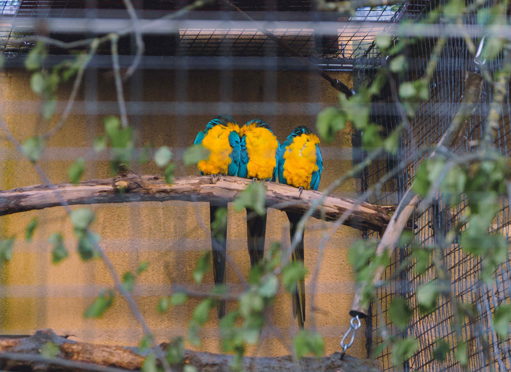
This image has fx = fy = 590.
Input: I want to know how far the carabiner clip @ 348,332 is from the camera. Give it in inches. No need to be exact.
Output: 65 inches.
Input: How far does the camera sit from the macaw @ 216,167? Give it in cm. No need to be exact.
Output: 267 centimetres.
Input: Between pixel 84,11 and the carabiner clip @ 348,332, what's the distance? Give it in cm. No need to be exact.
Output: 180 centimetres.
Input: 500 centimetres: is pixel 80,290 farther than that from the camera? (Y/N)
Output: N.
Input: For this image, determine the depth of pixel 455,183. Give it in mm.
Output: 1371 millimetres.
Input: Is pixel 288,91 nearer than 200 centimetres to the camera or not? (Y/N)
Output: N.
